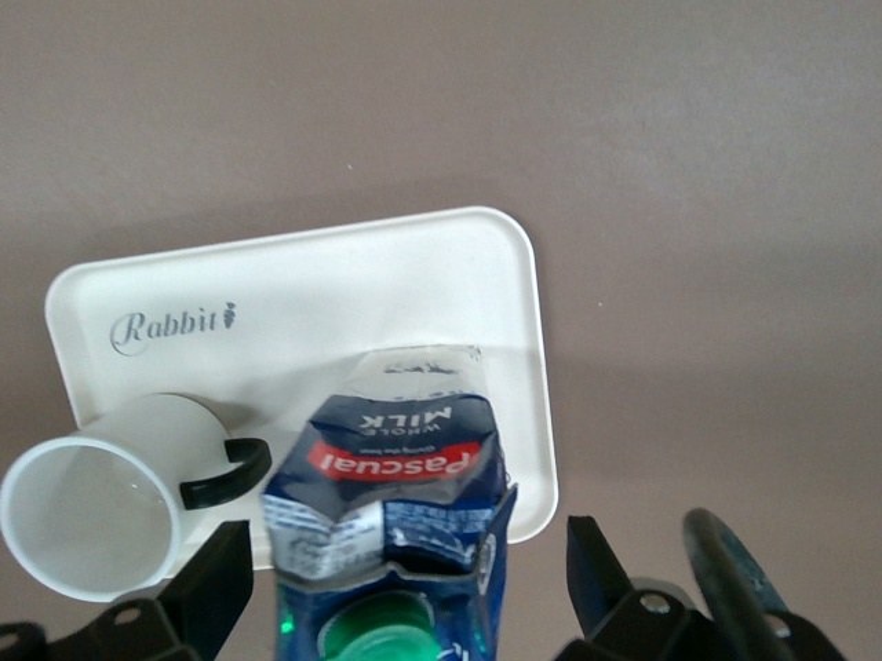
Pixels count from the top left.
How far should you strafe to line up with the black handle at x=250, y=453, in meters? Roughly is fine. 0.11 left
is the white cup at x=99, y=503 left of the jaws yes
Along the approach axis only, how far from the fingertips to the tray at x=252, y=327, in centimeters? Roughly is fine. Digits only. 18
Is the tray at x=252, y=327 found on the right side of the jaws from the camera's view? no
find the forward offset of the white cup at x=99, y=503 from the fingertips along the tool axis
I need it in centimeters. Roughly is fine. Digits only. 16
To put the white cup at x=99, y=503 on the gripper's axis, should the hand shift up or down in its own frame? down
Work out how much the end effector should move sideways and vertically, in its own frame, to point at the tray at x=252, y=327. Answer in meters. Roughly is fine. 0.11 left, 0.04 up
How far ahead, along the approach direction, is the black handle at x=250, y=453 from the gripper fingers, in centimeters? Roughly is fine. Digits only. 17
